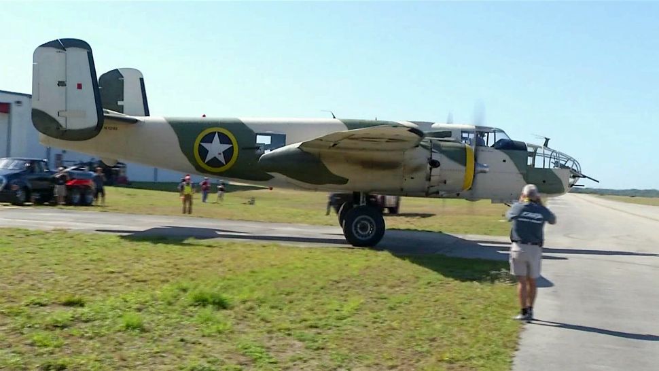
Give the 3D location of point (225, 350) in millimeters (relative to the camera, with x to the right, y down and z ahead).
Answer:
(-1077, 1712, 6297)

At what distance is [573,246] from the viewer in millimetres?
18422

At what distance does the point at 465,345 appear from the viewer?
6.91 m

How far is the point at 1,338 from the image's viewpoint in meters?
5.99

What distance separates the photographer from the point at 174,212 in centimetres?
2548

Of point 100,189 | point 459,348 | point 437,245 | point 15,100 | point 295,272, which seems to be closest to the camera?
point 459,348

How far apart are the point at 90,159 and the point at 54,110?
154 ft

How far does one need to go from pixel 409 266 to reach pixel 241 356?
258 inches

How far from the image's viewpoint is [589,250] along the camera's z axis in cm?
1759

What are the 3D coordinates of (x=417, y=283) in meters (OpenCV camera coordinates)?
(1.51, 1.68, 10.38)

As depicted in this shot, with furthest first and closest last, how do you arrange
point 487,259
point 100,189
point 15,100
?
point 15,100, point 100,189, point 487,259

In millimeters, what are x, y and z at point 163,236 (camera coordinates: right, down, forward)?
(-4104, 1267, 14969)

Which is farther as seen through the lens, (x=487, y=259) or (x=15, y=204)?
(x=15, y=204)

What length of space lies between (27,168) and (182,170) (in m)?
12.4

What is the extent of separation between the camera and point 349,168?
15.7 metres

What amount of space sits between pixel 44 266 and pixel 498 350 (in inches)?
278

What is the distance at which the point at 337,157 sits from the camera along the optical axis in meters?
15.5

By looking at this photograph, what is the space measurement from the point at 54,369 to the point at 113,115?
1194 cm

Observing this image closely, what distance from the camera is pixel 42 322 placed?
21.6 feet

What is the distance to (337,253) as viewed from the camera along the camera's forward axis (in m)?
13.6

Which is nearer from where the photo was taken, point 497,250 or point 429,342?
point 429,342

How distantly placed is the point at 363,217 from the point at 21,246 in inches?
309
